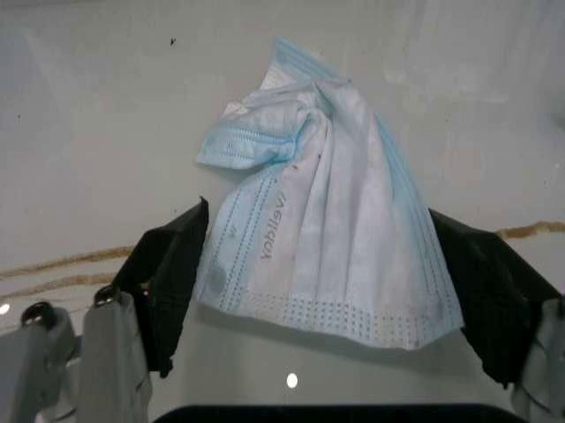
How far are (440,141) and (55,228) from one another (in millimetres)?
200

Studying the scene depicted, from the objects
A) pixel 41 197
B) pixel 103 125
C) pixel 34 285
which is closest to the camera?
pixel 34 285

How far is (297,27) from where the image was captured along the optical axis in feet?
0.771

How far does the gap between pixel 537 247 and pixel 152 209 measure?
0.554 ft

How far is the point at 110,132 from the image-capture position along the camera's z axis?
0.182 metres

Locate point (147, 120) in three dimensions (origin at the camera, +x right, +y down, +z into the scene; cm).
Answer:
(-8.6, -4.7, 18.5)

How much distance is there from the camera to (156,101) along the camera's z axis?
0.641ft

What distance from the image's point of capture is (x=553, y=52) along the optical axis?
18.1cm

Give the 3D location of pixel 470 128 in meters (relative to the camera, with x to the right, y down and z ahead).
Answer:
(0.102, -0.035, 0.151)

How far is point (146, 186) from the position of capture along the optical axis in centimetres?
15.2

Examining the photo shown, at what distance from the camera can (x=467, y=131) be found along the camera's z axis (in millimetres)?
150

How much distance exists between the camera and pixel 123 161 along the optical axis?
0.165 metres

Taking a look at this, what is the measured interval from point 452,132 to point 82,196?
200 mm

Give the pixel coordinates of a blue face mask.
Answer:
(327,229)

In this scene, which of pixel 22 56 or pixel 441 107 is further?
pixel 22 56

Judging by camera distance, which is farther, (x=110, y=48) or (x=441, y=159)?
(x=110, y=48)

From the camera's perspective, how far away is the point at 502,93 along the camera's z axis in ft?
0.536

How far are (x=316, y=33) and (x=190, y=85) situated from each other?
0.104m
